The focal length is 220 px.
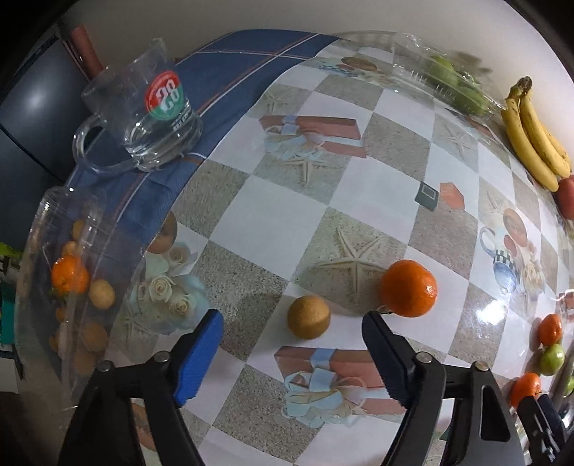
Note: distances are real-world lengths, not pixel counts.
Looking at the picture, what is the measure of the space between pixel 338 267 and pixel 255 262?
2.22 inches

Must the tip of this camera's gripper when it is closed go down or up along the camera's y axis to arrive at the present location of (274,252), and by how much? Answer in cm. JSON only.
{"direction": "up", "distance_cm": 3.4}

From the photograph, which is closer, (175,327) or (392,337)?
(392,337)

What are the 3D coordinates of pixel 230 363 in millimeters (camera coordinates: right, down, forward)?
(-40, 74, 130)

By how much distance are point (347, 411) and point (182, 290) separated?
14.4cm

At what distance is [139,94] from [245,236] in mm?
145

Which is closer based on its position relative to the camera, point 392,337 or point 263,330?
point 392,337

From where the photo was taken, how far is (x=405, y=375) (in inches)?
2.44

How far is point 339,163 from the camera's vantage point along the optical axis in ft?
0.551

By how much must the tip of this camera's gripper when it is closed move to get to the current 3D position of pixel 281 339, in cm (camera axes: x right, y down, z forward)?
(-0.6, 2.1, 0.3)

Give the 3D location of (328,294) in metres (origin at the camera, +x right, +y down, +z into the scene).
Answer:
(0.025, 0.028, 0.141)

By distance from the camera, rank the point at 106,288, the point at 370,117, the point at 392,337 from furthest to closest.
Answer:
the point at 370,117, the point at 106,288, the point at 392,337

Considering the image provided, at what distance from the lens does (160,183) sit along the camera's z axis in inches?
6.81

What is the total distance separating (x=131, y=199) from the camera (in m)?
0.172

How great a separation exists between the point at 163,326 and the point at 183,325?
0.063ft

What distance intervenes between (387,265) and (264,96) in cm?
20.8

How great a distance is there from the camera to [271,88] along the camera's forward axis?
196 mm

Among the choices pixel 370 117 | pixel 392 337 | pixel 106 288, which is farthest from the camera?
pixel 370 117

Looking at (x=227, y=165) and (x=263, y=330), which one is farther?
(x=227, y=165)

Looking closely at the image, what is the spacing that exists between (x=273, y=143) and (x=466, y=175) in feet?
0.643

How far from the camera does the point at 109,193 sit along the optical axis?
0.177 m

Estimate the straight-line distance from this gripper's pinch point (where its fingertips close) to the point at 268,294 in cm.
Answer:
2.0

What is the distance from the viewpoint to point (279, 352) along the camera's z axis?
0.431 feet

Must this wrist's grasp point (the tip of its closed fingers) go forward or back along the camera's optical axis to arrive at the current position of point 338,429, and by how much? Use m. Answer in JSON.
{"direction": "back", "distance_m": 0.018}

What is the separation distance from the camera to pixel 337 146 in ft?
0.567

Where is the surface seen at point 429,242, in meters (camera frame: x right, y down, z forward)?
(0.108, -0.008, 0.147)

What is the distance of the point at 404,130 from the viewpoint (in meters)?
0.176
